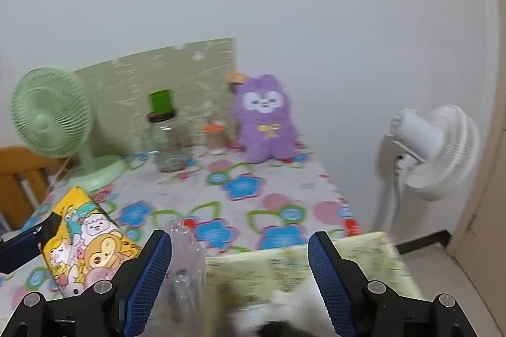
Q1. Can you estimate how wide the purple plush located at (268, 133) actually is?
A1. approximately 12.1 cm

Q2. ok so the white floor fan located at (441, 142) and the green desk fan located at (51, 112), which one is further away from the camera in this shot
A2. the white floor fan

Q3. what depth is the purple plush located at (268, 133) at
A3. approximately 56.5 cm

